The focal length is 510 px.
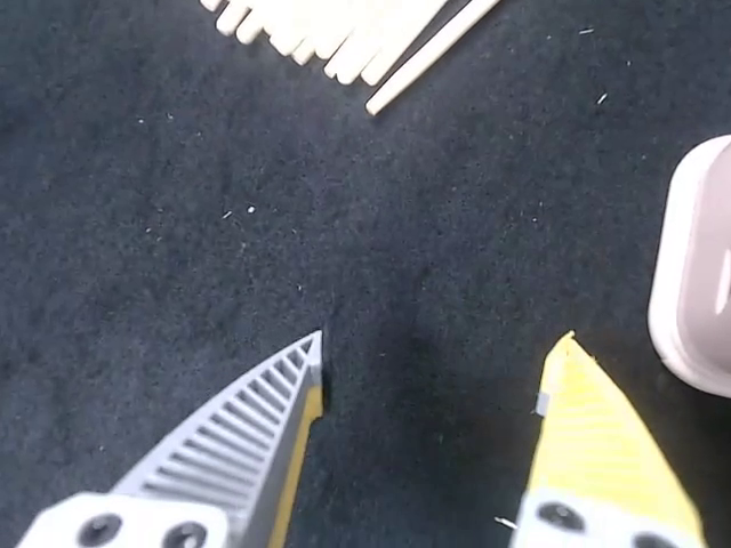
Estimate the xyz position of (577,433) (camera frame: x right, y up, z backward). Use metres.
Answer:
(0.041, -0.031, -0.099)

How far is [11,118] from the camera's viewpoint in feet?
0.615

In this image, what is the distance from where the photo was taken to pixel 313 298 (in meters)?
0.166

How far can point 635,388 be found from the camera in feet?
0.499

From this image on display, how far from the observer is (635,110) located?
0.546 ft

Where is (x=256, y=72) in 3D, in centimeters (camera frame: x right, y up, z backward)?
(-3.8, 7.1, -18.2)

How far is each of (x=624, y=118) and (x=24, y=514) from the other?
0.229 metres

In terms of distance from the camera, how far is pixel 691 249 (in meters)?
0.146

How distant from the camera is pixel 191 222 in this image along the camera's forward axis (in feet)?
0.574

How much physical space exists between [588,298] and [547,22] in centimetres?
9.4

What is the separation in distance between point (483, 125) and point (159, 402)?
0.454 ft

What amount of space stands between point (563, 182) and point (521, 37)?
53 mm

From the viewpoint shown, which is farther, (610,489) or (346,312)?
(346,312)

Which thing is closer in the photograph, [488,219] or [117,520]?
[117,520]

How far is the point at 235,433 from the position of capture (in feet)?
0.314

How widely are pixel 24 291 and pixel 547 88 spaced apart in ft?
0.617

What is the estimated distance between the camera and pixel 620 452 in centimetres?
9.3

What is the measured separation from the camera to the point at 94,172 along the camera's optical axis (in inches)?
7.13

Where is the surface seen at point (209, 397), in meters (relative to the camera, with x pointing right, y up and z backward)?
(-0.049, -0.039, -0.164)

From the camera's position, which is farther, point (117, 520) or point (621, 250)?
point (621, 250)

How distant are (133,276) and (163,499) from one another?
0.354ft
